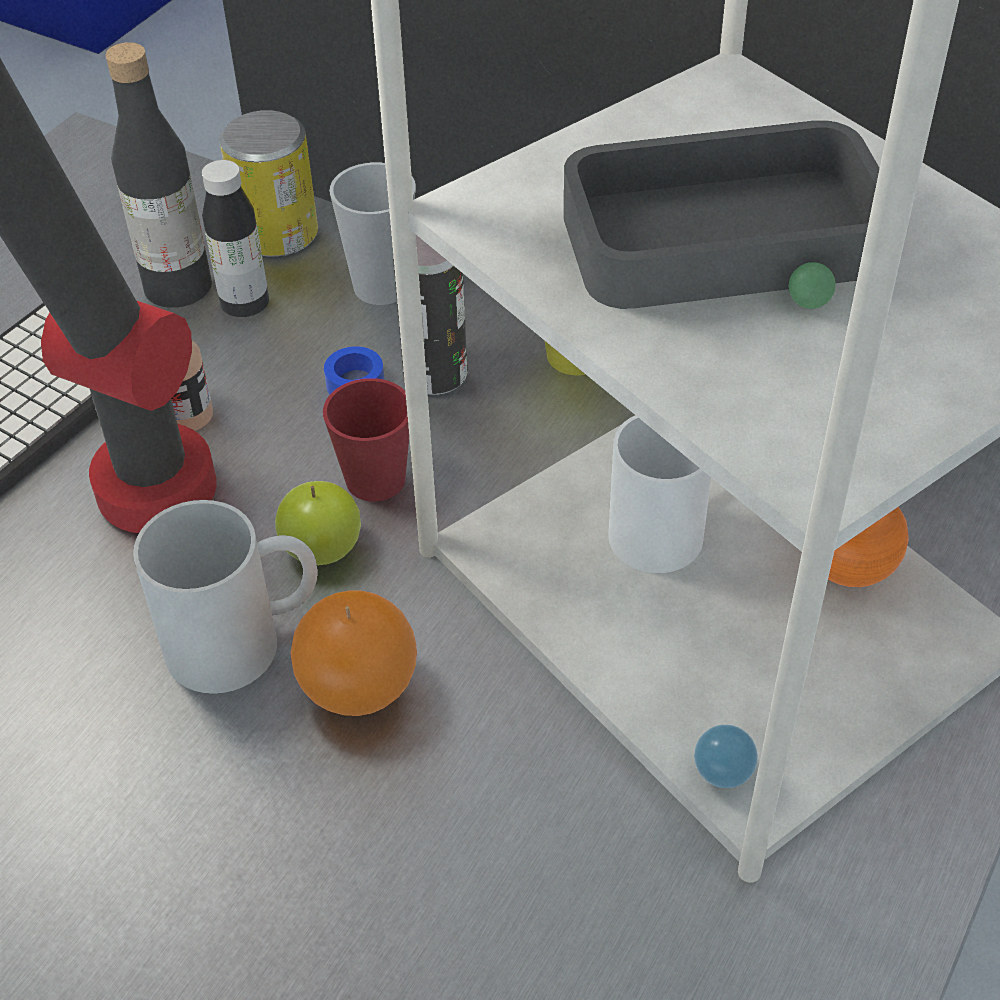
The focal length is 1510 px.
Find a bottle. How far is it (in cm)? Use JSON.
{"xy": [155, 187], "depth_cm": 122.2}
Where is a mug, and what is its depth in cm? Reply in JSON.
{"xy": [223, 614], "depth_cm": 98.2}
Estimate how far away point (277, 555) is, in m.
1.12
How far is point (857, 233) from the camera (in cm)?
81.3
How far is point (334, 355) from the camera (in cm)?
124.2
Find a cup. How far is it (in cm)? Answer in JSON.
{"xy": [369, 417], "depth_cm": 115.9}
